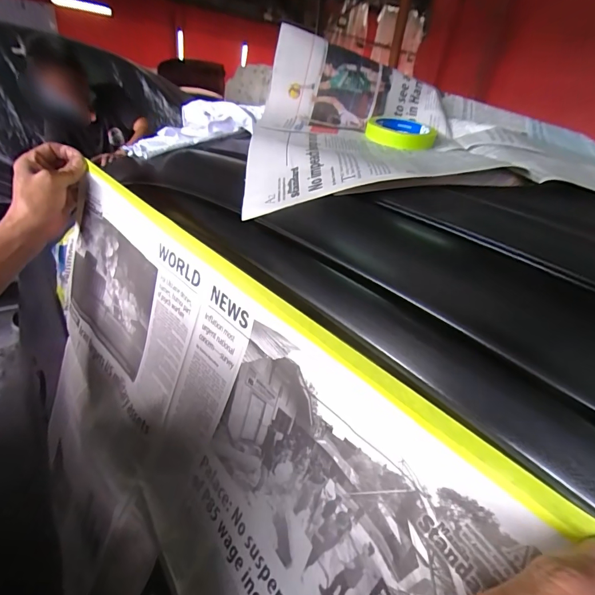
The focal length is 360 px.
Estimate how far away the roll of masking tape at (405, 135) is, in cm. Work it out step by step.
Endpoints: (365, 127), (436, 139)
True size ≈ 10.5 cm
Apparent size = √((436 − 365)² + (139 − 127)²) = 72 px
Distance from the camera = focal length × true size / apparent size = 360 × 10.5 / 72 = 52.5 cm
